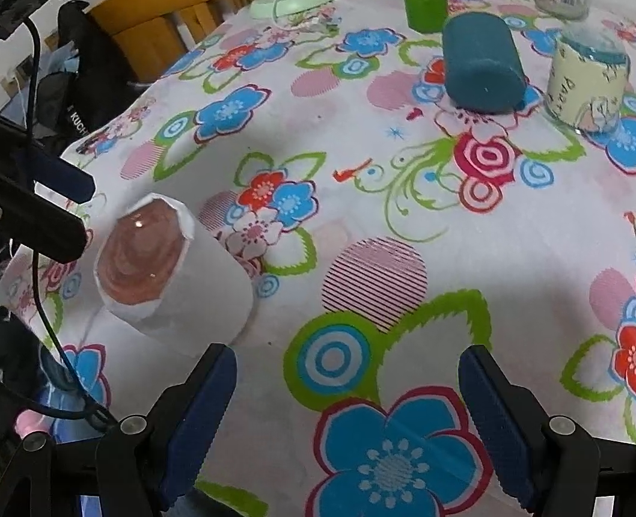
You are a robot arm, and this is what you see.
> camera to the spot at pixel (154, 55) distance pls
85.8 cm
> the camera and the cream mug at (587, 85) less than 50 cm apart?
yes
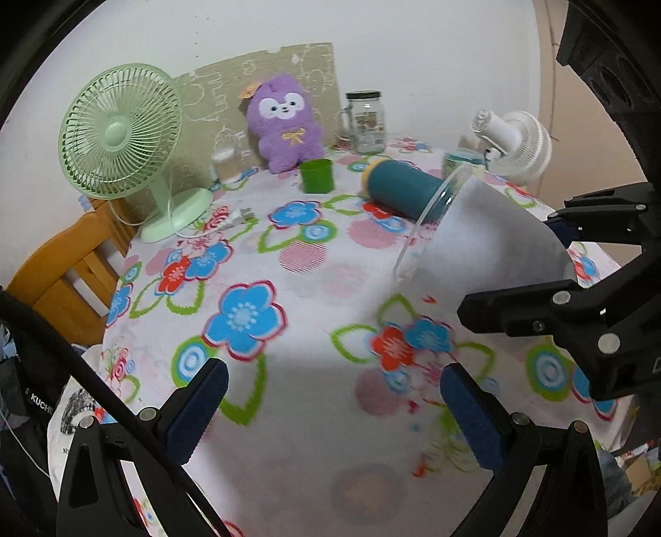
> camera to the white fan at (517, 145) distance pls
54.5 cm
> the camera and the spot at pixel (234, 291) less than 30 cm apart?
yes
